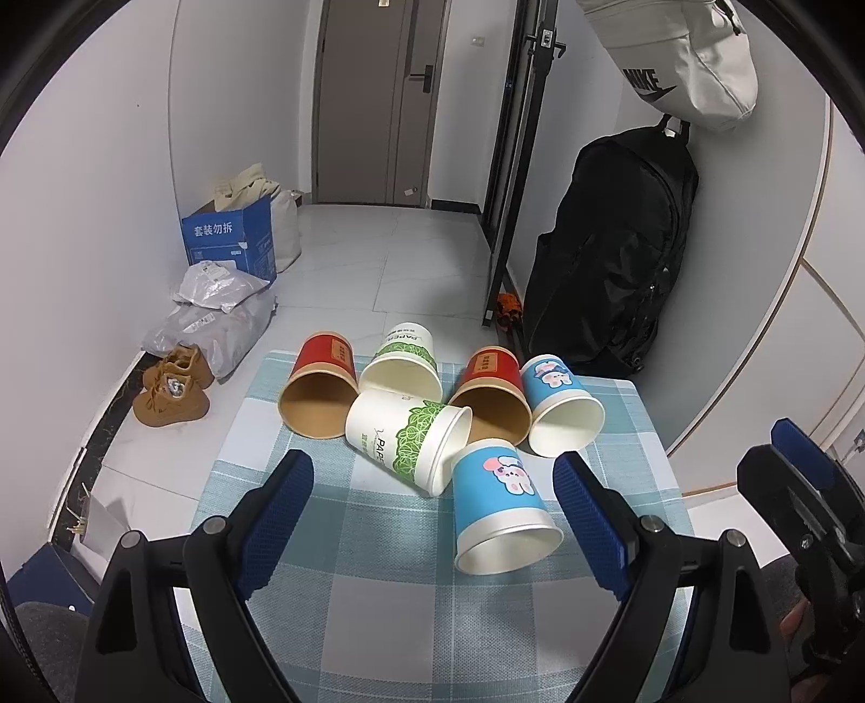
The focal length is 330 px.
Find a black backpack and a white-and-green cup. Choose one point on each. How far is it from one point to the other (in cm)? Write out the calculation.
Black backpack: pixel (605, 272), depth ≈ 38.6 cm
White-and-green cup: pixel (410, 435), depth ≈ 21.9 cm
Gap across the image ≈ 29.9 cm
Depth gap = 38.6 − 21.9 = 16.7 cm
Total distance = √(gap across the image² + depth gap²) = √(29.9² + 16.7²) = 34.2 cm
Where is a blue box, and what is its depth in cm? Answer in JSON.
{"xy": [230, 235], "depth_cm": 91.7}
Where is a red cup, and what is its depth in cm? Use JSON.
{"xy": [317, 399], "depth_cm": 29.4}
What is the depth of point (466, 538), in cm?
17.4
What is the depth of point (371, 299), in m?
1.222
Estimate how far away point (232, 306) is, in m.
0.878
